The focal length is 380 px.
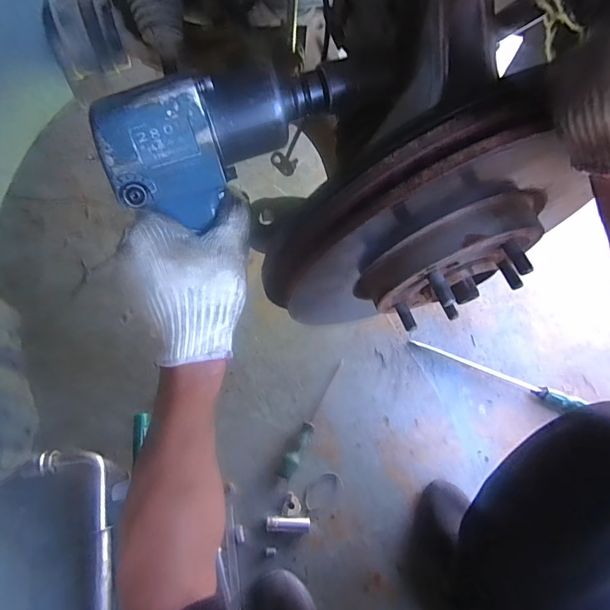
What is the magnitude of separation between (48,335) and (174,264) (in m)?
0.67

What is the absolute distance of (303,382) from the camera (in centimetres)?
78.6

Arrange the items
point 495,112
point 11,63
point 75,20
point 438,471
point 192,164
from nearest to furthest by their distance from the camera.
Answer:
1. point 495,112
2. point 192,164
3. point 11,63
4. point 75,20
5. point 438,471

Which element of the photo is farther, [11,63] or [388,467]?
[388,467]

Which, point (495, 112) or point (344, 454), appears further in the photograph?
point (344, 454)

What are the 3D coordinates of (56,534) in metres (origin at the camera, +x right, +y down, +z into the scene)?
(-0.463, 0.428, 0.709)

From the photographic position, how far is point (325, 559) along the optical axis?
689 millimetres

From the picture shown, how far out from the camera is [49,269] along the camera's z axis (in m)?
0.82

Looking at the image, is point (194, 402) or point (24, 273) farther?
point (24, 273)

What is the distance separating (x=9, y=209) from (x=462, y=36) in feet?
3.29

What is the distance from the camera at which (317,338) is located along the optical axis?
0.81 meters

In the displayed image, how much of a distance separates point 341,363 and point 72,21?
2.172 feet

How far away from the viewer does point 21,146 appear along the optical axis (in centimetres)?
42.5

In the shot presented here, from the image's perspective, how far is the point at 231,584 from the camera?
0.68 meters

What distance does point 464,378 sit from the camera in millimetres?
799

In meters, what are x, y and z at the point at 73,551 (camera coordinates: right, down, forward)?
(-0.426, 0.453, 0.701)

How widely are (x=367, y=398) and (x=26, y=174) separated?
0.92 metres

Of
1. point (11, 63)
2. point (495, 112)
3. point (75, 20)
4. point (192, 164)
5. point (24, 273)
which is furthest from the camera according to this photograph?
point (24, 273)

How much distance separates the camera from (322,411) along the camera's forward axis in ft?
2.51

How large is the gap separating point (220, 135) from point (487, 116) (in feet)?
0.53

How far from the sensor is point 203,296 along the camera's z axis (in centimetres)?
27.0

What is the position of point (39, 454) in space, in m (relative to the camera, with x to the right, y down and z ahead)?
(-0.486, 0.274, 0.696)

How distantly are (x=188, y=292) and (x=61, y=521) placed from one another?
0.71 m
